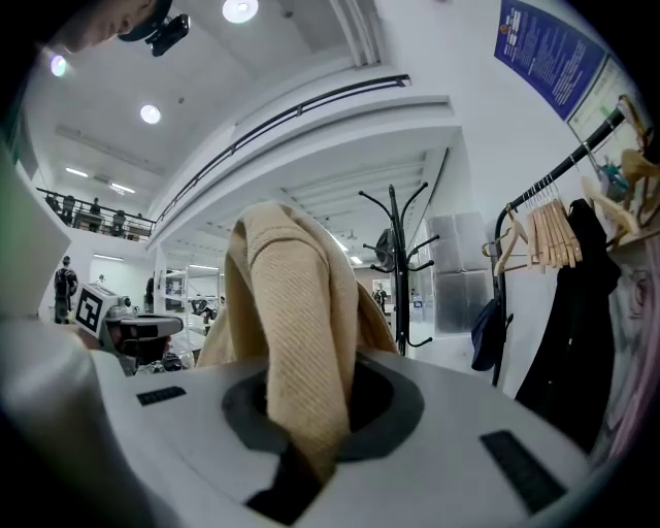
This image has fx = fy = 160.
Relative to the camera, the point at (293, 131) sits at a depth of 1101 mm.
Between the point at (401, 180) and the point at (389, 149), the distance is 887 mm.
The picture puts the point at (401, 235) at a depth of 614 mm.
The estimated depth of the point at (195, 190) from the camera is 1730 mm.
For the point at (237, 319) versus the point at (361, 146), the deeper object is the point at (361, 146).
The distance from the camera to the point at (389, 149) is 1031 mm.
